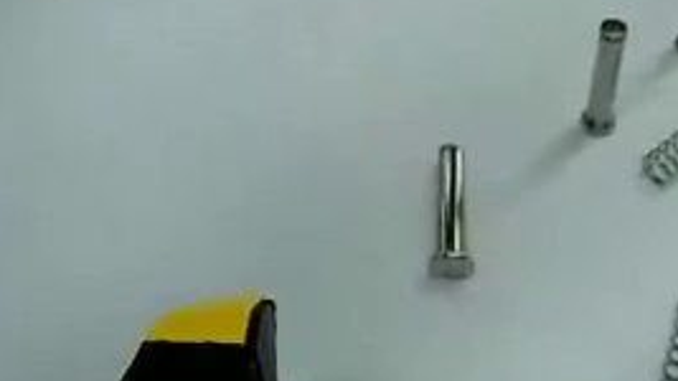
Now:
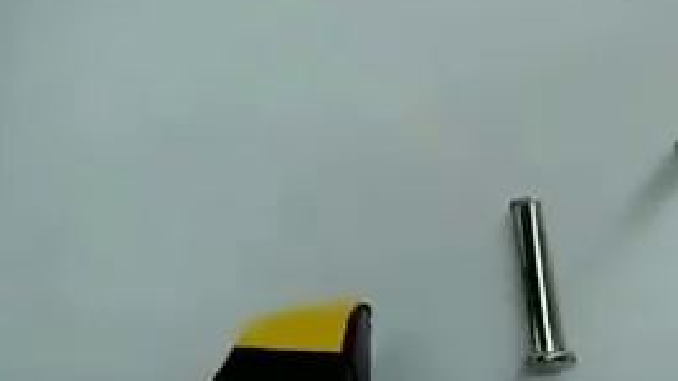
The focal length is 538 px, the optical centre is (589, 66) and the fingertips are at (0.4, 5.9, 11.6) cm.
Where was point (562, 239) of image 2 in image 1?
[476, 181]
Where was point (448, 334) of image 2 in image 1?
[372, 259]
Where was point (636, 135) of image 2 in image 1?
[548, 111]
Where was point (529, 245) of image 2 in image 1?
[451, 177]
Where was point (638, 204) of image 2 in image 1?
[543, 162]
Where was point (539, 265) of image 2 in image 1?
[455, 192]
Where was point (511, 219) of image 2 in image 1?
[439, 160]
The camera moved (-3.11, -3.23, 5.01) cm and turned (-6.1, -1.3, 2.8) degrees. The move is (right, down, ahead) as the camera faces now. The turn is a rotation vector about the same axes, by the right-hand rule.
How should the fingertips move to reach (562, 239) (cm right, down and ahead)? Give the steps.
Match in image 1: (476, 181)
Lens distortion: small
Without the rotation = (476, 181) rotated by (6.1, 1.3, -2.8) degrees = (495, 127)
Disparity in y = 127 − 239 = -112 px
Pixels from centre = 127 − 66 = 61 px
Depth = (focal length × move down − pixels from centre × move ahead) ÷ disparity = (538 × (-3.23) − 61 × 5.01) ÷ (-112) = (-1737.74 − 305.61) ÷ (-112) = -2043.35 ÷ (-112) = 18.2 cm
Right of the camera ≈ -0.9 cm
Down from the camera ≈ 6.1 cm
From the fingertips = (right, down, depth) − fingertips = (-0.9, 6.1, 18.2) − (0.4, 5.9, 11.6) = (-1.3, 0.2, 6.6) cm
Between the fingers? no
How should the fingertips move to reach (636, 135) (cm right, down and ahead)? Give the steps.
Match in image 1: (548, 111)
Lens distortion: small
Without the rotation = (548, 111) rotated by (6.1, 1.3, -2.8) degrees = (561, 55)
Disparity in y = 55 − 135 = -80 px
Pixels from centre = 55 − 66 = -11 px
Depth = (focal length × move down − pixels from centre × move ahead) ÷ disparity = (538 × (-3.23) − (-11) × 5.01) ÷ (-80) = (-1737.74 − (-55.11)) ÷ (-80) = -1682.63 ÷ (-80) = 21.0 cm
Right of the camera = (x − centre x) × depth ÷ focal length = (636 − 589) × 21.0 ÷ 538 = 1.8 cm
Down from the camera = (y − centre y) × depth ÷ focal length = (135 − 66) × 21.0 ÷ 538 = 2.7 cm
From the fingertips = (right, down, depth) − fingertips = (1.8, 2.7, 21.0) − (0.4, 5.9, 11.6) = (1.4, -3.2, 9.4) cm
Between the fingers? no
